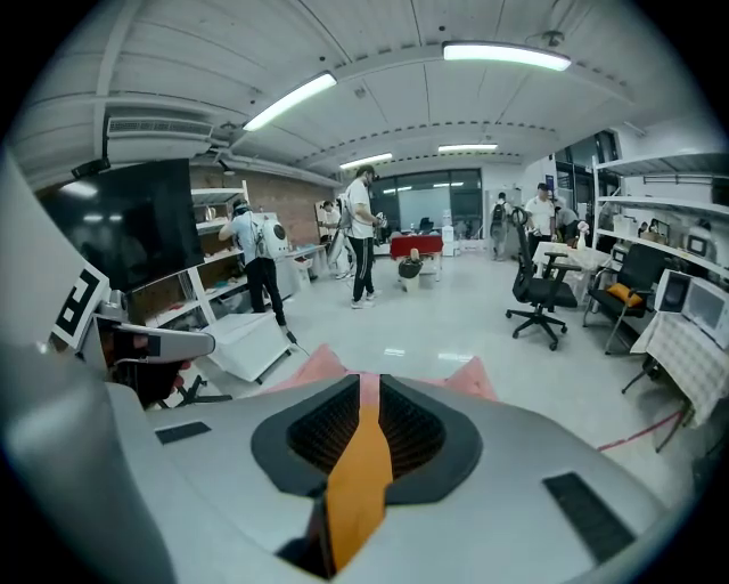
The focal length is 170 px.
Depth-wise, which is further back, the point at 262,230 or the point at 523,285? Answer: The point at 262,230.
distance from camera to the point at 302,248 (metres)? Answer: 3.76 meters.
With the seat at 473,376 as zero, what's the depth of the point at 375,291 (metres)? Answer: 2.24 meters.
I'd like to know the distance between the seat at 473,376 and the point at 523,285. (in metres) Answer: 1.32 meters.
How far does the camera sit from the point at 226,249 (metres)? Answer: 2.19 meters.
What's the distance to the point at 359,155 from the camera position (metres)? Answer: 3.50 meters.
Give an estimate of the distance between the point at 285,346 and the point at 262,230. (in metres) Answer: 1.17 meters.
